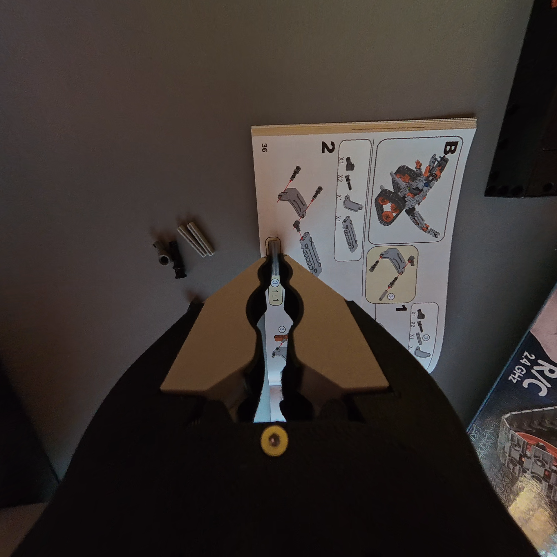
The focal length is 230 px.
**Question:** Which of the two, pixel (29,319) or pixel (120,45), is further from the camera? Use a full sentence.
**Answer:** Looking at pixel (29,319) and pixel (120,45), the one further back is pixel (29,319).

**Question:** Let me know whether pixel (484,195) is farther from the camera than 8cm. Write 1 for yes and 0 for no.
**Answer:** 1

**Question:** camera to pixel (48,65) distance pls
Tell me briefly.
**Answer:** Looking through the camera, pixel (48,65) is about 11.7cm away.

**Question:** Find the distance between pixel (205,81) and the camera. Tell me briefly.
**Answer:** The distance from the camera to pixel (205,81) is 12.1cm.

